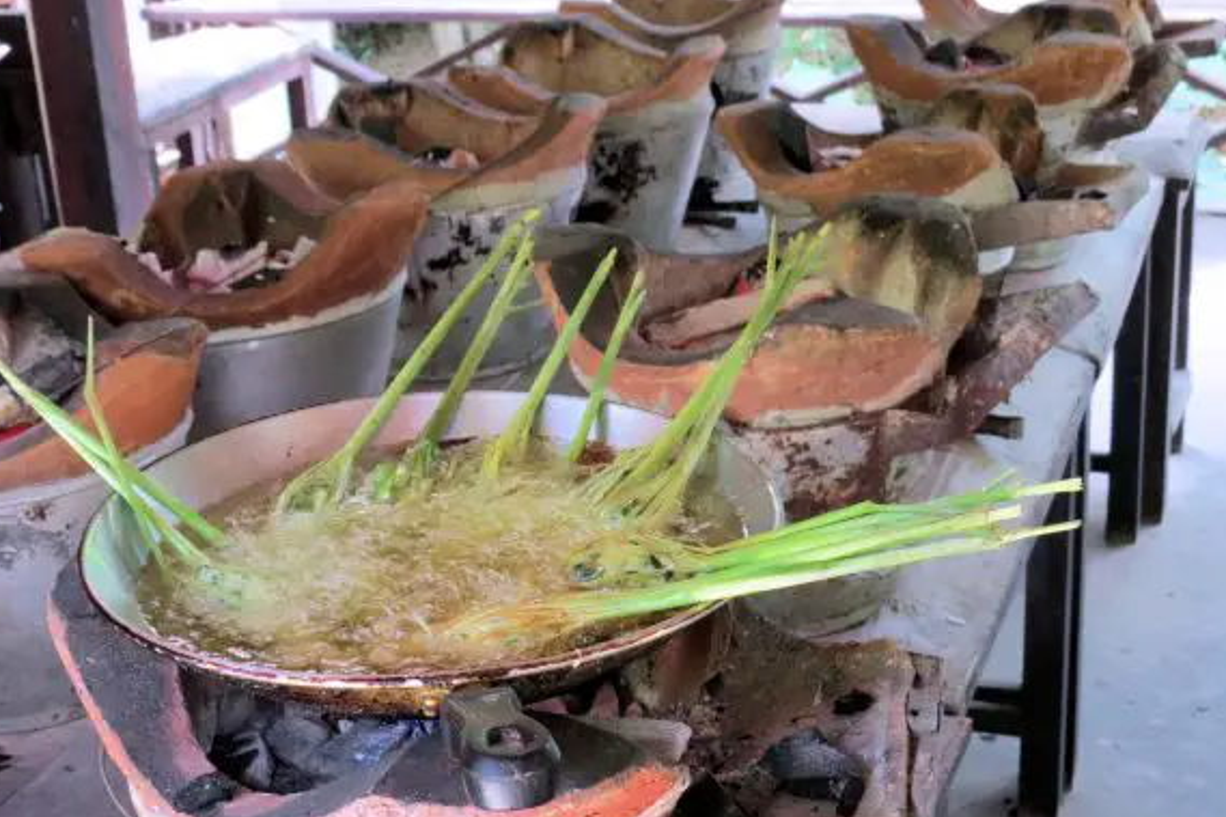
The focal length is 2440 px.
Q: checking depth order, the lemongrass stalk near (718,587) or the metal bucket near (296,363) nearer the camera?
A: lemongrass stalk
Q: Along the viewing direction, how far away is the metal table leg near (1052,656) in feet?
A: 7.6
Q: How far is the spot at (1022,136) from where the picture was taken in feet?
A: 6.7
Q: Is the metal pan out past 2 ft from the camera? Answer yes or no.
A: Yes.
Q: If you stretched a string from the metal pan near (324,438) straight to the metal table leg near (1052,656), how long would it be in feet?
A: 3.6
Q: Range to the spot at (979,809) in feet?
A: 8.0
